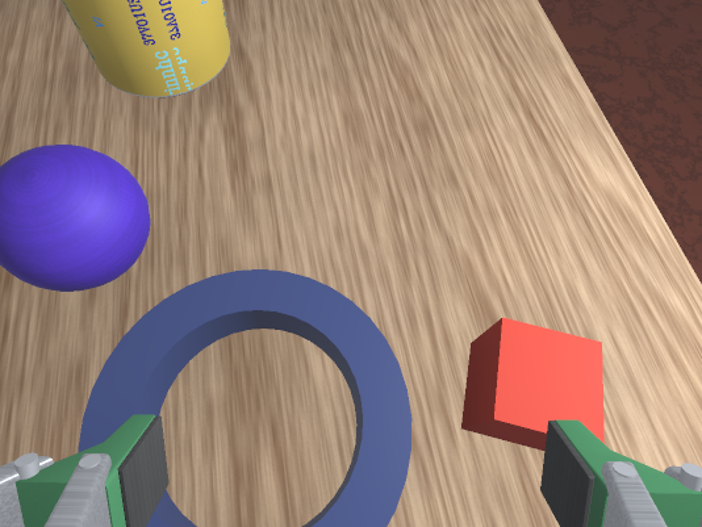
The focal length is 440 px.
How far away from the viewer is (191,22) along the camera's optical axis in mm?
205

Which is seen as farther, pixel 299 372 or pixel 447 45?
pixel 447 45

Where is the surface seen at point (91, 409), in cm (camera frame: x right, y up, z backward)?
(-8.7, -4.9, -14.7)

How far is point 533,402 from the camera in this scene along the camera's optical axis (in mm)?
149

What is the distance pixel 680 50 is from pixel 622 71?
0.223 metres

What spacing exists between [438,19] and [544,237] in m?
0.160

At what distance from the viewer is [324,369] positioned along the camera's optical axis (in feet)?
0.598

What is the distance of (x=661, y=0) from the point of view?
1.394m

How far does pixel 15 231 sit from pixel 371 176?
0.491ft

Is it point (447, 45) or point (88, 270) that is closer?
point (88, 270)

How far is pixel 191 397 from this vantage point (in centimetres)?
17.4

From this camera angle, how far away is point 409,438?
151mm

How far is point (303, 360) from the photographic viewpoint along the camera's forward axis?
18.3cm

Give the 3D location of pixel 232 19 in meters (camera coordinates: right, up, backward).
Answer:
(-0.073, 0.150, -0.266)

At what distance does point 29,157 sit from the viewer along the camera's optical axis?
0.150 m

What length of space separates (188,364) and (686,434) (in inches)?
7.92
